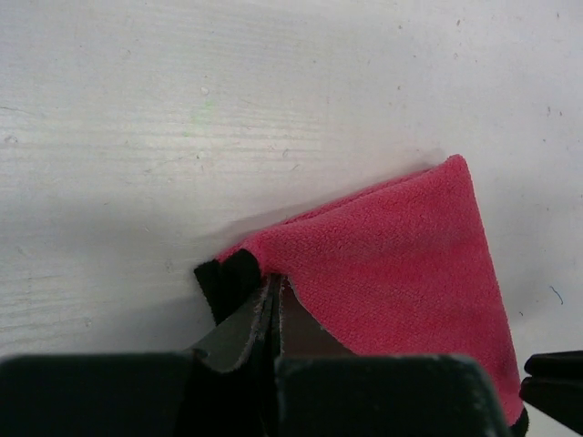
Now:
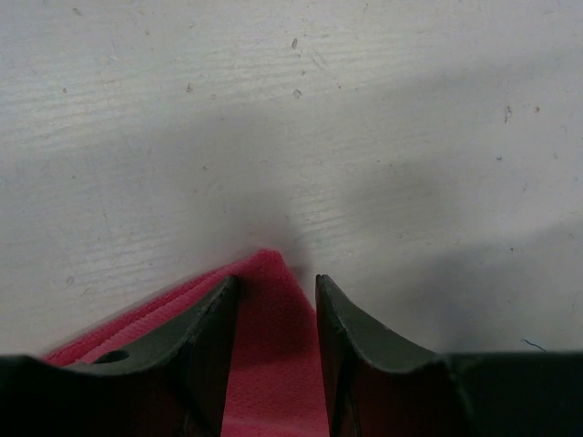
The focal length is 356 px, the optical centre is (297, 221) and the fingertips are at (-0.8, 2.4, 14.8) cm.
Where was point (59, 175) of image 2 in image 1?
[305, 55]
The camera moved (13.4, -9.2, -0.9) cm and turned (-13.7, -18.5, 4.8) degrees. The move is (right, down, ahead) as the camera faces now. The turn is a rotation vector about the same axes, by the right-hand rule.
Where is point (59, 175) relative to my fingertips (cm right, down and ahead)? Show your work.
Same point in image 1: (305, 55)
Lens distortion: small
With the camera's turn undone = (305, 55) rotated by (13.7, 18.5, -4.8) degrees = (415, -86)
Parallax in x = 415 - 59 = 356 px
Pixels from centre = 415 - 297 = 118 px
Depth = (focal length × move right - pixels from centre × move ahead) / parallax = (356 × 13.4 - 118 × (-0.9)) / 356 = (4770.4 - (-106.2)) / 356 = 4876.6 / 356 = 13.7 cm
Right of the camera = (x - centre x) × depth / focal length = (59 - 297) × 13.7 / 356 = -9.2 cm
Down from the camera = (y - centre y) × depth / focal length = (175 - 221) × 13.7 / 356 = -1.8 cm
Offset = (right, down, depth) - fingertips = (-9.2, -1.8, 13.7) - (-0.8, 2.4, 14.8) = (-8.4, -4.2, -1.1) cm
Between the fingers? no
